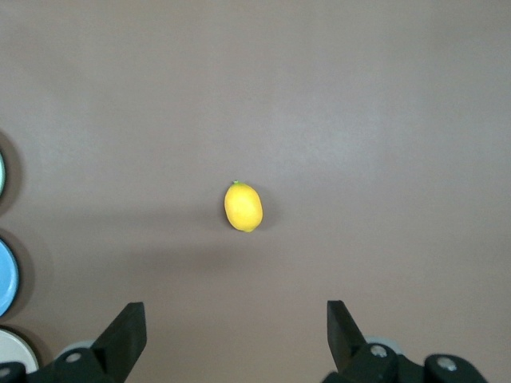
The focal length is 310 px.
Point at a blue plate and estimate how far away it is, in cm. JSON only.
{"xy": [9, 278], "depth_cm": 59.0}
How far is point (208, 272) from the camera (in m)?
0.590
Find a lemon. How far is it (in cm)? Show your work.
Pixel: (243, 207)
Endpoints: (243, 183), (243, 230)
Apparent span = 230 − 183 = 47 px
True span ≈ 8.4 cm
Distance = focal length × true span / apparent span = 310 × 8.4 / 47 = 55.4 cm
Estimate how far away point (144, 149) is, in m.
0.577
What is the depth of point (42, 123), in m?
0.577
